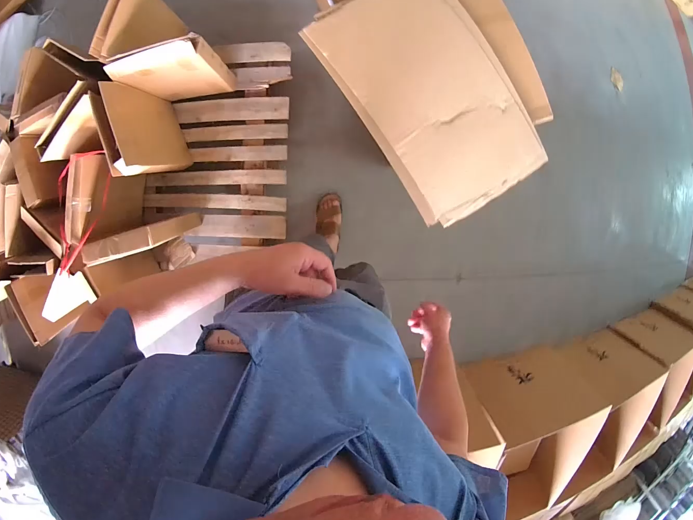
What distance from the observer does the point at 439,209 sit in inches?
39.88

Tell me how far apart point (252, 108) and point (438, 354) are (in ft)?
3.54

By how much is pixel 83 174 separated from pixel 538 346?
2165 millimetres

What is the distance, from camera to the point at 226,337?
28.0 centimetres

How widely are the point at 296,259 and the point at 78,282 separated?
874 mm

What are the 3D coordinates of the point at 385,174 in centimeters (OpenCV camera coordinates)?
(18.2, -38.4, 140.5)

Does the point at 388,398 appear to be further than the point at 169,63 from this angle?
No

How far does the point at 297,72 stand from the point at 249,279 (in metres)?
1.11

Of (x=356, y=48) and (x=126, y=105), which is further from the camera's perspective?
(x=356, y=48)

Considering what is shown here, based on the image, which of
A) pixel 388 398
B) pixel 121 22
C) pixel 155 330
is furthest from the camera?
pixel 121 22

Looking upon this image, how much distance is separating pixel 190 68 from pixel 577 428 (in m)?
2.31

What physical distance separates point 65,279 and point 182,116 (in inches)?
31.02

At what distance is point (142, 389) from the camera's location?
191mm

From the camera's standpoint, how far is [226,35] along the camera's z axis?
38.64 inches

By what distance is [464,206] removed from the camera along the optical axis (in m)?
1.00

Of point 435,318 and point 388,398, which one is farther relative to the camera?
point 435,318

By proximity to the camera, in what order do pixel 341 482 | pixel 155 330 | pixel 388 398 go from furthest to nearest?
pixel 155 330 > pixel 388 398 > pixel 341 482

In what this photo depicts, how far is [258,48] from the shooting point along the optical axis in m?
1.05

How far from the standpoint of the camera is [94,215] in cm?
79.7

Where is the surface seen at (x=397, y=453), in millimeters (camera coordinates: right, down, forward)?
(49, 172, 244)

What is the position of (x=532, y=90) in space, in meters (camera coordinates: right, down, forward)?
(0.707, -0.598, 0.911)

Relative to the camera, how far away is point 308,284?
40.8 cm

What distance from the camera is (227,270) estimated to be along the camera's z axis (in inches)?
15.28
